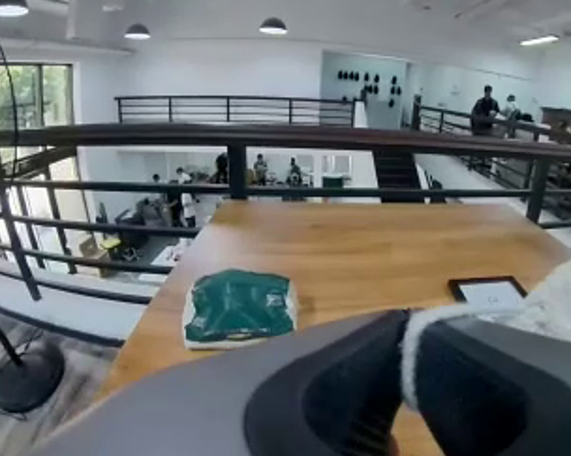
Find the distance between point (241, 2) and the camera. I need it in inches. 198.4 inches
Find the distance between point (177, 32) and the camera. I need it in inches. 218.3 inches
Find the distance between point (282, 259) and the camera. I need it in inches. 25.0 inches
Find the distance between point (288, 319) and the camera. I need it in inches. 16.8 inches
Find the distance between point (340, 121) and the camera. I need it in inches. 242.2 inches
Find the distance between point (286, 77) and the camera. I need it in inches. 229.6 inches
